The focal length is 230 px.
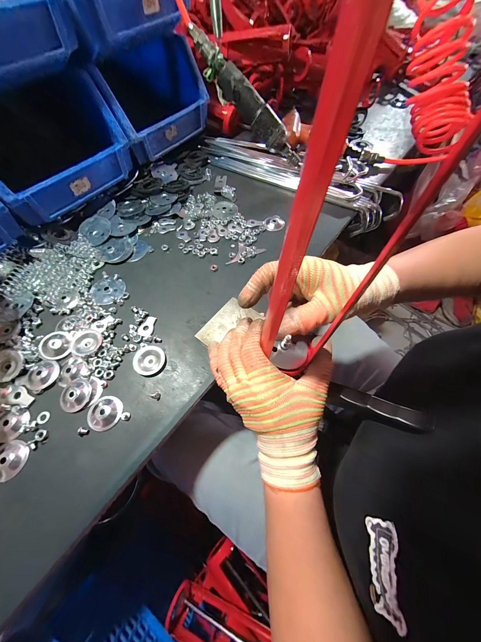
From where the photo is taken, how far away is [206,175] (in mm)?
447

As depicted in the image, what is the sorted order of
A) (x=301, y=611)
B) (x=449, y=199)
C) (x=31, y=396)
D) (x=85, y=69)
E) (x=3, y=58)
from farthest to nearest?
(x=449, y=199)
(x=85, y=69)
(x=3, y=58)
(x=31, y=396)
(x=301, y=611)

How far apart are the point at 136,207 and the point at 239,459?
1.425 ft

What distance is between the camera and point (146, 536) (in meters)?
0.492

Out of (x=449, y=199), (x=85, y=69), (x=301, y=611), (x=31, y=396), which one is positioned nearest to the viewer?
(x=301, y=611)

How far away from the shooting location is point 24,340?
27.9cm

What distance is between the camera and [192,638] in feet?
1.049

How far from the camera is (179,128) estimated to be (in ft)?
1.435

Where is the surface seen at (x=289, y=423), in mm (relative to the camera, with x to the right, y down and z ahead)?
(42, 88, 199)

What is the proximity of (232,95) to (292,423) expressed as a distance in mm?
486

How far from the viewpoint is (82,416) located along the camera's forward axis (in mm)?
242

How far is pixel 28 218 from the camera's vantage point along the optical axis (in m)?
0.325

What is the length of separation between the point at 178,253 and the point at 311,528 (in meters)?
0.357

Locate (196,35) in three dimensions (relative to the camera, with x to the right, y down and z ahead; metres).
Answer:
(-0.067, -0.429, 0.347)

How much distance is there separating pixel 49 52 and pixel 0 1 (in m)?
0.045

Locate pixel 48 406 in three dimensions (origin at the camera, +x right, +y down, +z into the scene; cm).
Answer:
(-20.5, 9.1, 24.7)

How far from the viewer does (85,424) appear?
0.778ft

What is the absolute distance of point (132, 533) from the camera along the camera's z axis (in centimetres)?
48.6

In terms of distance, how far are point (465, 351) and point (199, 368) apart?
9.54 inches

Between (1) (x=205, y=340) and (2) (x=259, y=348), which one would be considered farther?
(1) (x=205, y=340)

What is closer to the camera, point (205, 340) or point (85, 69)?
point (205, 340)

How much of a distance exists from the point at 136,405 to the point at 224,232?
279mm
